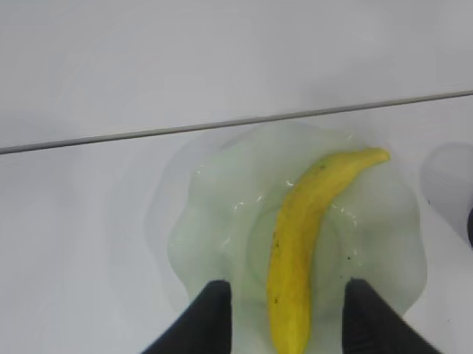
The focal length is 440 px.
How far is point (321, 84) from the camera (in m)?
0.474
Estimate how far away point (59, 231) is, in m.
0.411
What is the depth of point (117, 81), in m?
0.452
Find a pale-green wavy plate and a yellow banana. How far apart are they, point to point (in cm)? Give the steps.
Pale-green wavy plate: at (206, 188), depth ≈ 38.9 cm
Yellow banana: at (302, 252), depth ≈ 38.5 cm
Offset in the image plane ≈ 10.1 cm
Depth offset = 38.9 - 38.5 = 0.4 cm
Straight-line distance = √(offset in the image plane² + depth offset²) = √(10.1² + 0.4²) = 10.1 cm
